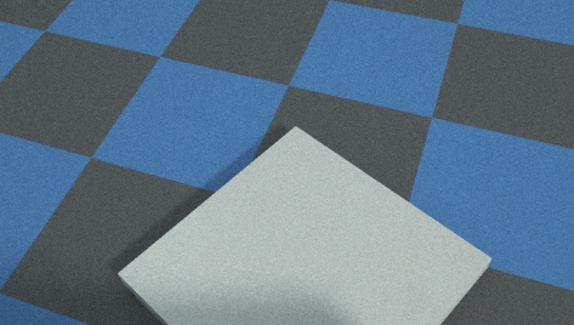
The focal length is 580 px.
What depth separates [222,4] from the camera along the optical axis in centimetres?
24.8

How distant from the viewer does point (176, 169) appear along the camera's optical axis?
0.636 feet

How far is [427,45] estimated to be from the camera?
22.8 centimetres

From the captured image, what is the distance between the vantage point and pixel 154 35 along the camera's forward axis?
0.24 metres

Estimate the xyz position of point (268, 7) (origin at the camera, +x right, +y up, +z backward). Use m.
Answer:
(-0.008, 0.064, -0.246)

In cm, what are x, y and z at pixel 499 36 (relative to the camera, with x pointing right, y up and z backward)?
(8.3, 4.9, -23.0)

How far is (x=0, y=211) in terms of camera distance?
18.5cm

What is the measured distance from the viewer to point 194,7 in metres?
0.25

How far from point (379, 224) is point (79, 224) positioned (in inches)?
3.66

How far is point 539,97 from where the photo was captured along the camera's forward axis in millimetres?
210

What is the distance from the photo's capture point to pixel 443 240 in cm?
16.7

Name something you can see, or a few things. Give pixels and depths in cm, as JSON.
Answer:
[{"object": "tile", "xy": [305, 289], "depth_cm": 15.9}]
